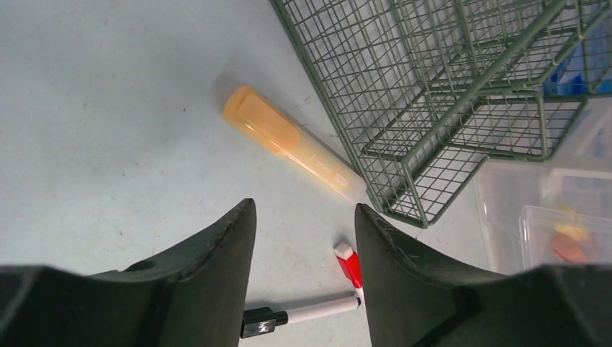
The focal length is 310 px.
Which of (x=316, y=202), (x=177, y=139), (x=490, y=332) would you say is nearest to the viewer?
(x=490, y=332)

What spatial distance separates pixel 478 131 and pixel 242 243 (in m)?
0.290

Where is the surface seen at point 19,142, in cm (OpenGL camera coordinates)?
(-12.4, 1.4, -13.2)

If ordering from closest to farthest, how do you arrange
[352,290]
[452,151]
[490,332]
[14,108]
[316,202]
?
[490,332] → [14,108] → [316,202] → [352,290] → [452,151]

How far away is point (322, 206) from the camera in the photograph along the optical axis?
0.228m

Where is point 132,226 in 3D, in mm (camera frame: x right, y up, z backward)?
(-91, -27, -160)

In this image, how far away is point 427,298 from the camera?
2.40 inches

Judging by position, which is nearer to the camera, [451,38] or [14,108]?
[14,108]

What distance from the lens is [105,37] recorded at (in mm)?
143

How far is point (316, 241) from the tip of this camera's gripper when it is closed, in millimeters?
86

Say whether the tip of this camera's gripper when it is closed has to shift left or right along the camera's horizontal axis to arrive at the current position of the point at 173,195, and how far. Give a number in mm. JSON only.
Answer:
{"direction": "left", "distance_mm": 72}

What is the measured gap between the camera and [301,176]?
21.4 centimetres

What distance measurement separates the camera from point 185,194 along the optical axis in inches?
6.81

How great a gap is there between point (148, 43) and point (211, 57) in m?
0.032

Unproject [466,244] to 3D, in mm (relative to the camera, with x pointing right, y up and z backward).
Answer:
(180, -79, -350)

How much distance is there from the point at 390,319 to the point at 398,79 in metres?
0.209

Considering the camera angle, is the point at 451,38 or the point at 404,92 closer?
the point at 404,92

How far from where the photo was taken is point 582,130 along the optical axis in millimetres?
311

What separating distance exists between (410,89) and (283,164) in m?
0.134

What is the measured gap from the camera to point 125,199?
0.157 metres

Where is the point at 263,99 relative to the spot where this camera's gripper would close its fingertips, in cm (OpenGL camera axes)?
(-2.3, 6.0, -2.6)

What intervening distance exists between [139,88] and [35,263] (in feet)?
0.307

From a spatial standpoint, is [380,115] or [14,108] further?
[380,115]

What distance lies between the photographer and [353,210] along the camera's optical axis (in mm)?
245

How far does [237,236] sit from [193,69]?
10.2cm

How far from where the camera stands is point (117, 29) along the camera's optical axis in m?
0.146

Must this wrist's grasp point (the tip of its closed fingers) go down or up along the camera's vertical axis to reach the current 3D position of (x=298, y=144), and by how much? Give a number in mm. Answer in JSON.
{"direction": "up", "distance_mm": 36}
